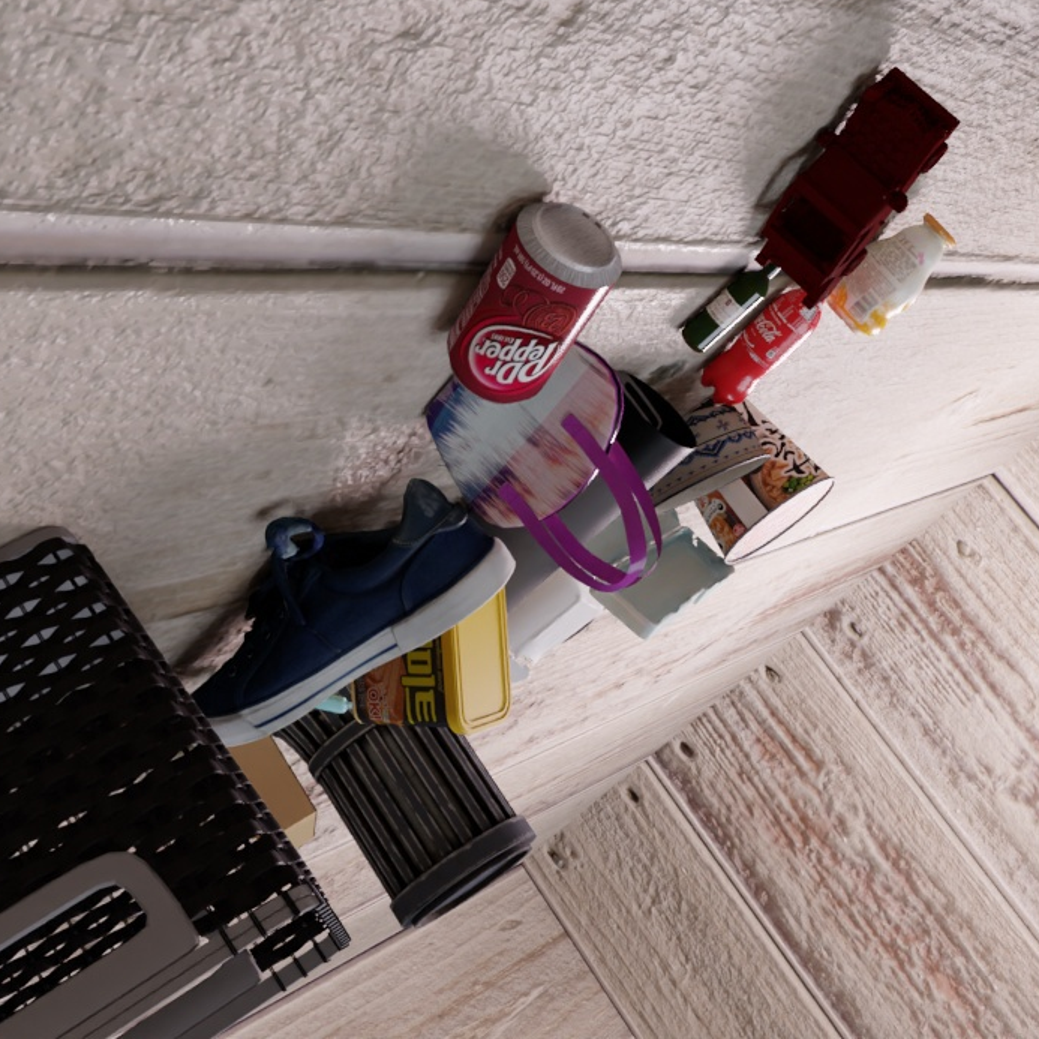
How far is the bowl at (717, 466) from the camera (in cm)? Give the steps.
Edge pixels: (654, 504), (768, 447)
True span ~ 10.7 cm
Span in the image = sqrt((768 - 654)**2 + (504 - 447)**2) = 127 px
Focal length ~ 1380 px
Distance = focal length * true span / span in the image = 1380 * 10.7 / 127 = 116.3 cm
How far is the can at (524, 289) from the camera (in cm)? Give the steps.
Edge pixels: (588, 213), (478, 396)
True span ~ 12.0 cm
Span in the image = sqrt((588 - 478)**2 + (396 - 213)**2) = 214 px
Distance = focal length * true span / span in the image = 1380 * 12.0 / 214 = 77.4 cm
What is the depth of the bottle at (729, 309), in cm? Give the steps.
Edge pixels: (687, 346), (775, 266)
True span ~ 8.8 cm
Span in the image = sqrt((775 - 687)**2 + (346 - 266)**2) = 119 px
Distance = focal length * true span / span in the image = 1380 * 8.8 / 119 = 102.1 cm
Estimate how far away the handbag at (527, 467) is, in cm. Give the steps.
Edge pixels: (570, 346), (632, 583)
True span ~ 15.4 cm
Span in the image = sqrt((632 - 570)**2 + (583 - 346)**2) = 245 px
Distance = focal length * true span / span in the image = 1380 * 15.4 / 245 = 86.7 cm
